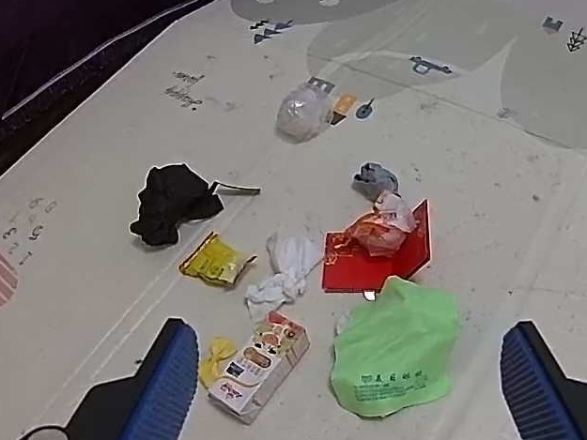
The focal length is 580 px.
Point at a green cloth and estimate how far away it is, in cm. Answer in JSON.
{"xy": [393, 346], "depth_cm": 58.7}
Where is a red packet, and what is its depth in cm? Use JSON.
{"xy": [350, 270], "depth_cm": 69.8}
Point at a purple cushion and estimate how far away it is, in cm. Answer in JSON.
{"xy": [43, 12], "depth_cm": 88.5}
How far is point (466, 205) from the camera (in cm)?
75.2
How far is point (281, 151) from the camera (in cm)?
82.6
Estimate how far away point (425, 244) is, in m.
0.635
